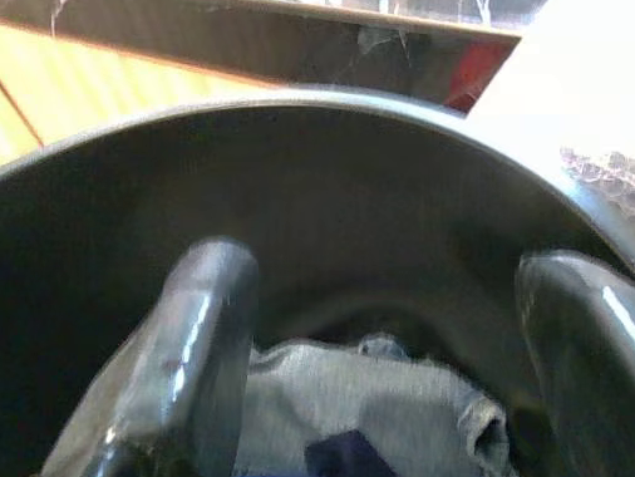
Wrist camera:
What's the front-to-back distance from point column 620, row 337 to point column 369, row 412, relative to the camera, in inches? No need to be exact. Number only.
8
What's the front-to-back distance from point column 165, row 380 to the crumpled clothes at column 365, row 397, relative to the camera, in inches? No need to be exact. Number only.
9
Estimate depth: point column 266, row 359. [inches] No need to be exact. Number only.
12
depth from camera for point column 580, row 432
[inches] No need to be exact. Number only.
3
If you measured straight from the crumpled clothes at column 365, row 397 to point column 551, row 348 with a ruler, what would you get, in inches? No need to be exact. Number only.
8
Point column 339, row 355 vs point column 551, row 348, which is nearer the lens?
point column 551, row 348
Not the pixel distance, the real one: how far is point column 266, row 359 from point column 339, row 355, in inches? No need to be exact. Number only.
2
